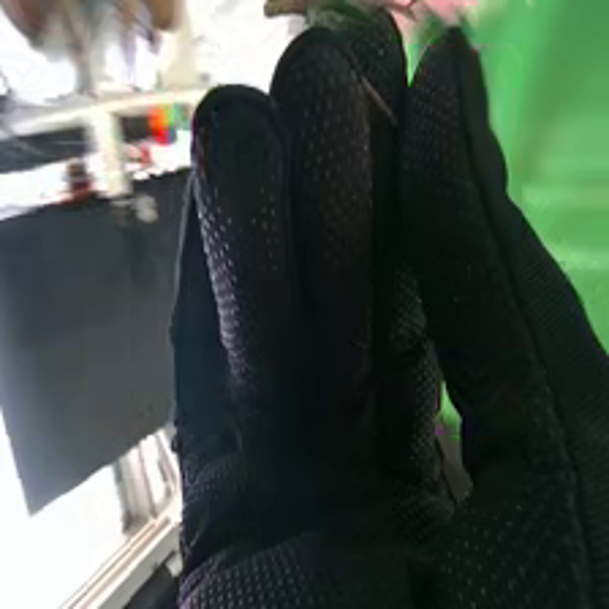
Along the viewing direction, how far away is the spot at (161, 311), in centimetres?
Somewhere near 73.5 cm.

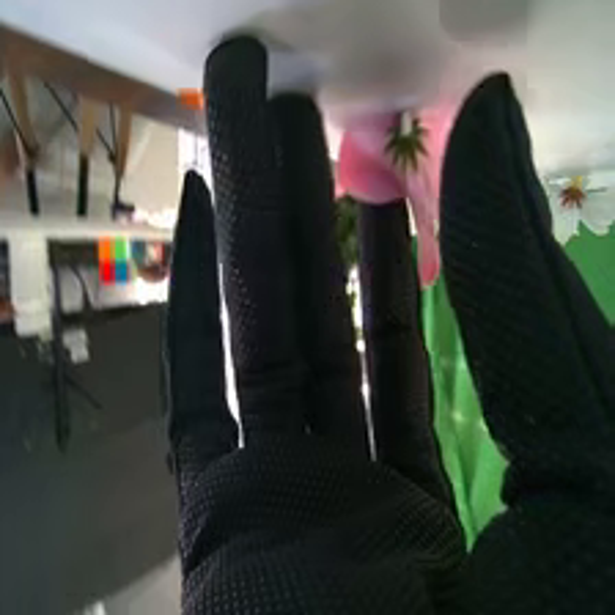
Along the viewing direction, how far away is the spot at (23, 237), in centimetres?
Somewhere near 46.8 cm.

